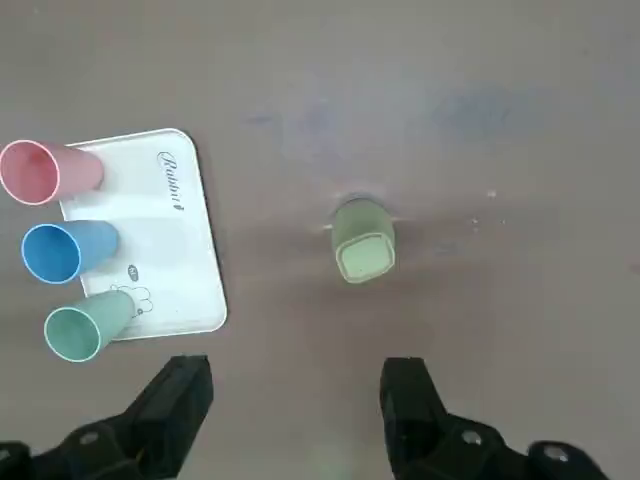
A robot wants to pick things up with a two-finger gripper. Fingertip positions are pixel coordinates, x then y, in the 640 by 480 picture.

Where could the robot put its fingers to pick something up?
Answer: [[67, 299], [107, 351]]

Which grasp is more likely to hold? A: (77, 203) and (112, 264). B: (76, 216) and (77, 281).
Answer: B

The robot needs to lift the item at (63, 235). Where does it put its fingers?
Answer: [[53, 217], [81, 280]]

